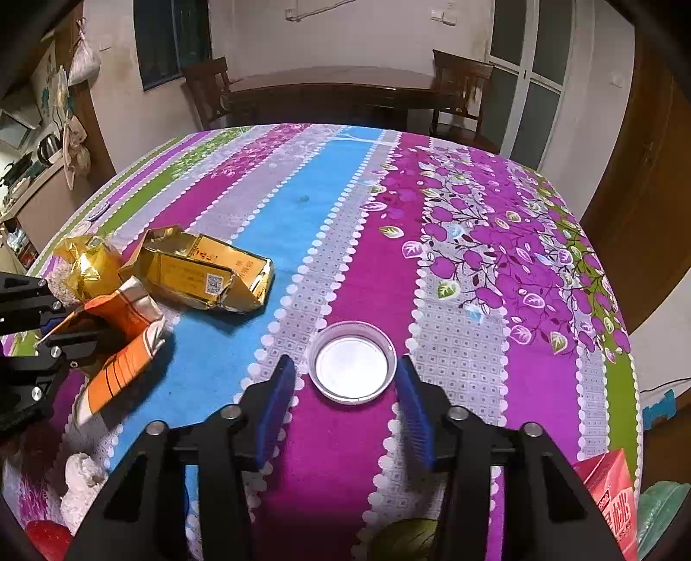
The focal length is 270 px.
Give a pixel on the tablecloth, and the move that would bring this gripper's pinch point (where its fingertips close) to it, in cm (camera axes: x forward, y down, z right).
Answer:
(328,241), offset (6.1, -7.5, -1.3)

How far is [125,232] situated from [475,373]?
34.3cm

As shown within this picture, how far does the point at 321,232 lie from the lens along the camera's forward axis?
19.7 centimetres

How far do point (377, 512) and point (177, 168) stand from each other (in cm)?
44.6

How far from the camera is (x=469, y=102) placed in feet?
4.36

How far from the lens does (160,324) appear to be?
0.12 meters

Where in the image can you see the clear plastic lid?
(352, 361)

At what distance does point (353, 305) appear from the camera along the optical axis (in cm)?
15.6

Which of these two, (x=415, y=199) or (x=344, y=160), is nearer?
(x=415, y=199)

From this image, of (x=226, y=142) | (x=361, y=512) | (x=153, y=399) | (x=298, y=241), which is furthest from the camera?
(x=226, y=142)

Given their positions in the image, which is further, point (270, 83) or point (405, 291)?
point (270, 83)

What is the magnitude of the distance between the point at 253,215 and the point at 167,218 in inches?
4.07

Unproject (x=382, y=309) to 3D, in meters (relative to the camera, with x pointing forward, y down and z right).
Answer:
(0.154, 0.009, 0.022)

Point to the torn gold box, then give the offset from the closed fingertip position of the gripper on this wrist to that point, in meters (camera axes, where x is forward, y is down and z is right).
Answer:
(202, 271), offset (0.001, -0.049, -0.079)

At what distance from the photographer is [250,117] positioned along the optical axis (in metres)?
0.81

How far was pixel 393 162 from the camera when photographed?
28.1cm

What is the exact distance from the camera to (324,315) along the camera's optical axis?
0.15m

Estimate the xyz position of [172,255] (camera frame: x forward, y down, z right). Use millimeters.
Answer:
(132, -23, -102)

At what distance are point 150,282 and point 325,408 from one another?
130 millimetres

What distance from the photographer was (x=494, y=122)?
4.805ft
